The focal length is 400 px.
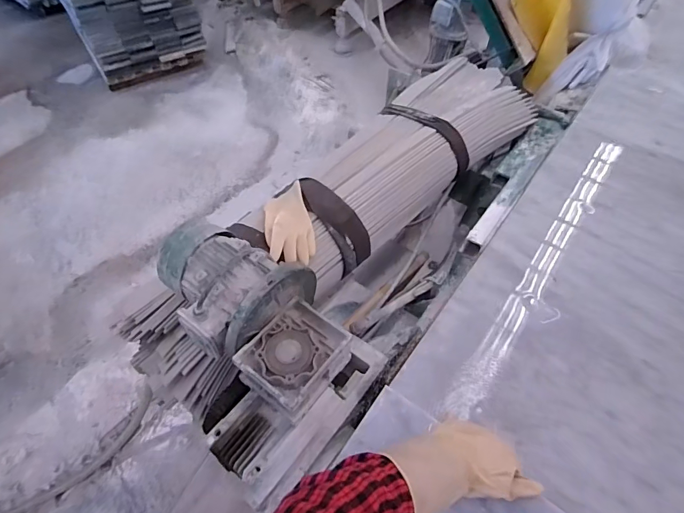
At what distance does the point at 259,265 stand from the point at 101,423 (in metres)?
0.98

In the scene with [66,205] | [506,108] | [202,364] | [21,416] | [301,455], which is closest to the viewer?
[301,455]

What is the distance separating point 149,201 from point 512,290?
1745 mm

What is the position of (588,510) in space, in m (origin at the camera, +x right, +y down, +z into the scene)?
(0.341, 0.351, 0.553)

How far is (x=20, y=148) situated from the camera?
210.0 centimetres

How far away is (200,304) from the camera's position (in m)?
0.64

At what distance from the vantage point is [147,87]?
2449 millimetres

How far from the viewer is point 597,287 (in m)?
0.76

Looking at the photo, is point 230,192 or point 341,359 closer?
point 341,359

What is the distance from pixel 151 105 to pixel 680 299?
2.56 meters

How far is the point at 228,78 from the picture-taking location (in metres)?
2.50

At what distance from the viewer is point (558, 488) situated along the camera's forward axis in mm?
565

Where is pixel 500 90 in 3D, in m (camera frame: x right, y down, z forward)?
(0.464, -0.486, 1.176)

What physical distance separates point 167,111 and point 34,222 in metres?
0.97

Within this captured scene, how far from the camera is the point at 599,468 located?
0.59 meters

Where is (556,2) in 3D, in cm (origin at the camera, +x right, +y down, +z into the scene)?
(64.3, -76.3, 120.4)

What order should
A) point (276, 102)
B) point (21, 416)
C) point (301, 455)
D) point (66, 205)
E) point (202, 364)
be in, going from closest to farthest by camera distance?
point (301, 455) → point (202, 364) → point (21, 416) → point (66, 205) → point (276, 102)

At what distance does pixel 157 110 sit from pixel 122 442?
5.995 feet

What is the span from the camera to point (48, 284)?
1598 mm

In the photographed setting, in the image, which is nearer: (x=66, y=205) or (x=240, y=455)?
(x=240, y=455)

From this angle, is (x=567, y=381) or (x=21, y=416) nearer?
(x=567, y=381)

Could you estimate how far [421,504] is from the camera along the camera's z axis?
0.41 m

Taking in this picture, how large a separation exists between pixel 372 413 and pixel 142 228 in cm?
160.5
